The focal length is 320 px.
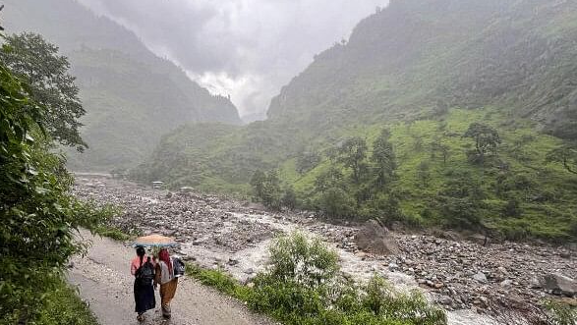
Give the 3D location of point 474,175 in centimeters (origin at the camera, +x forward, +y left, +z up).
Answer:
(4985, -2882, -198)

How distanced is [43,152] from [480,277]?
2656 centimetres

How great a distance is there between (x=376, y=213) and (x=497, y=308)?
2462cm

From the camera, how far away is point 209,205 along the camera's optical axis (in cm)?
5592

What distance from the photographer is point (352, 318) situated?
12.1 meters

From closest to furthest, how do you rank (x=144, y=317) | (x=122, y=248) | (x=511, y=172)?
1. (x=144, y=317)
2. (x=122, y=248)
3. (x=511, y=172)

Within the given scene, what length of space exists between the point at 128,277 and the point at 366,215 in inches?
1317

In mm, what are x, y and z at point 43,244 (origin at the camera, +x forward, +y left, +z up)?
(5008, 3768, -1272)

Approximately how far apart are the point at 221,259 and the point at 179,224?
469 inches

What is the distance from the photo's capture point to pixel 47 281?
190 inches

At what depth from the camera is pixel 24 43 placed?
25.5 m

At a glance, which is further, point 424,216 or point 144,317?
point 424,216

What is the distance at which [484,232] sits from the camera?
119 ft

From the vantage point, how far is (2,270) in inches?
169

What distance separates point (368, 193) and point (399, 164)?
16493 mm

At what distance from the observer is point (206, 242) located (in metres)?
29.3

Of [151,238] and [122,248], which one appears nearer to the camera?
[151,238]

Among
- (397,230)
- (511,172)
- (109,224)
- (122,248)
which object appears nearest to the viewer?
(122,248)

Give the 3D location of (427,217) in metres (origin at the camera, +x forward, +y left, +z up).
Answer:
(41.14, -17.72, -7.03)

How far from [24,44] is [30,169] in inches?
1114

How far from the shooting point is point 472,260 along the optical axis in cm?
2742

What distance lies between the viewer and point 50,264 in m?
5.01

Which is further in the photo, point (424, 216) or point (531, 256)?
point (424, 216)
